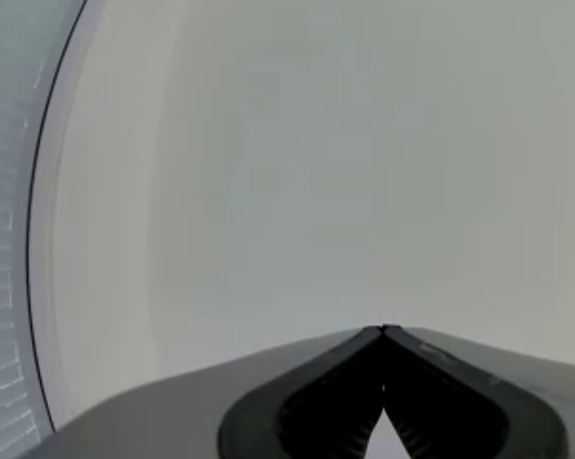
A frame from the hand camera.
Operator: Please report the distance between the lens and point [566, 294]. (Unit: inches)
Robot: 20.5in
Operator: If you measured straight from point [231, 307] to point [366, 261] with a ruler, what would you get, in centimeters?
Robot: 28.0cm
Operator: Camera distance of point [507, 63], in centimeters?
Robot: 53.7cm
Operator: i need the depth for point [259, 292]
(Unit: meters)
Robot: 0.575m
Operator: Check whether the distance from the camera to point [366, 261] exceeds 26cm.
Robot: yes
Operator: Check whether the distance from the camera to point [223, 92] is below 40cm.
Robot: no
